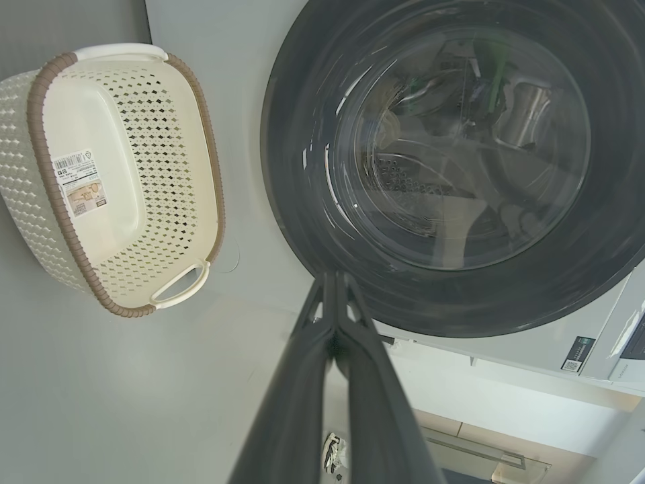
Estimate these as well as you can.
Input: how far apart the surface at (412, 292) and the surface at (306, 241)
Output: ~6.8 inches
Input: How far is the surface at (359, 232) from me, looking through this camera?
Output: ~20.0 inches
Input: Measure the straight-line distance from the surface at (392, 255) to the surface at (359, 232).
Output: ~2.4 inches
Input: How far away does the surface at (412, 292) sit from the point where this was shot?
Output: ~18.7 inches
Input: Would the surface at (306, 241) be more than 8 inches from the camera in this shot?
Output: Yes
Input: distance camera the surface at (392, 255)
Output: ~19.8 inches
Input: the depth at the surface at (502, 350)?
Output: ~19.2 inches
